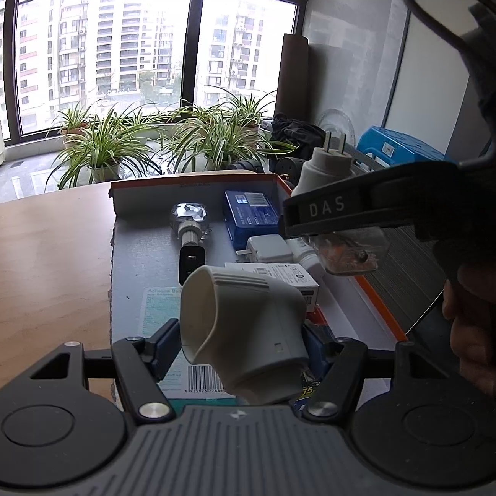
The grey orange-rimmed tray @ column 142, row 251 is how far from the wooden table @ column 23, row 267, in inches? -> roughly 6.0 inches
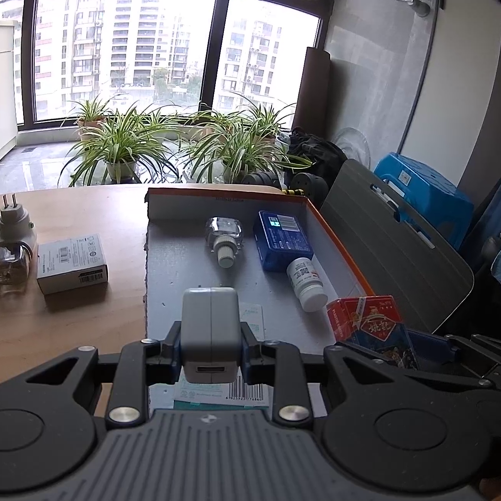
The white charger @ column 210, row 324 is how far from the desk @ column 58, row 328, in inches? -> roughly 7.5 inches
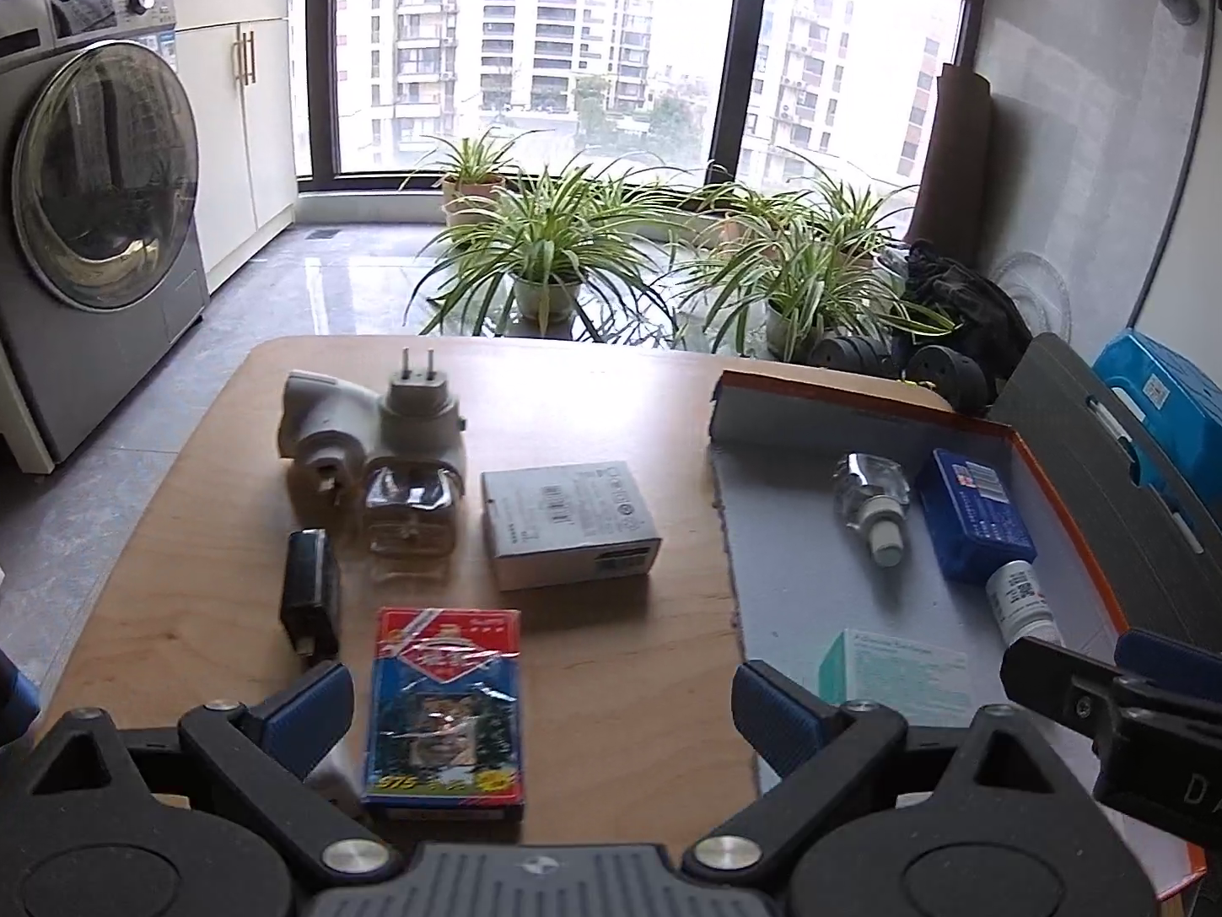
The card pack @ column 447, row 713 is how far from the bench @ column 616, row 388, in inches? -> roughly 10.5 inches
